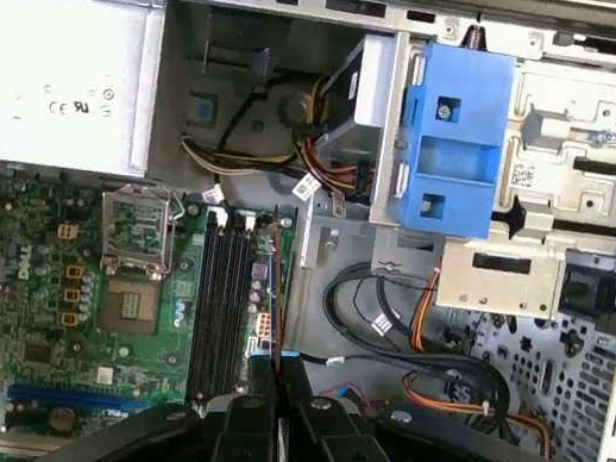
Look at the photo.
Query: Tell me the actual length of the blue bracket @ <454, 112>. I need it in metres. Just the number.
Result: 0.081
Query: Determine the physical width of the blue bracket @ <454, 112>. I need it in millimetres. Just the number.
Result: 42
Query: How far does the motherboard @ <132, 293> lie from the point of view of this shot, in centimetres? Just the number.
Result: 36.1
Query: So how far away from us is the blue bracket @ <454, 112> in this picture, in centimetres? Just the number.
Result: 21.0
